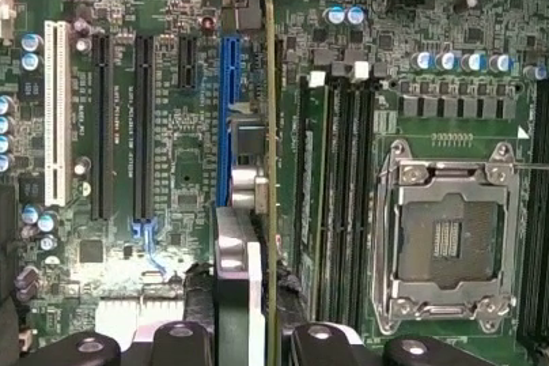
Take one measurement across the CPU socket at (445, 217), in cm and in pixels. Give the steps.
Real size ≈ 8.4 cm
Opposite edges: (443, 319), (447, 161)
Size in pixels = sqrt((447 - 443)^2 + (319 - 161)^2) = 158 px
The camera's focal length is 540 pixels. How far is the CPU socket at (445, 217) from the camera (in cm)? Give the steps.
Depth = focal length * real size / size in pixels = 540 * 8.4 / 158 = 28.7 cm
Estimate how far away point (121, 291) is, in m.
0.269
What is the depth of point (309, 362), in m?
0.095
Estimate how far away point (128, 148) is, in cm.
26.3
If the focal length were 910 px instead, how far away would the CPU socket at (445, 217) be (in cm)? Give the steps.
Depth = focal length * real size / size in pixels = 910 * 8.4 / 158 = 48.4 cm
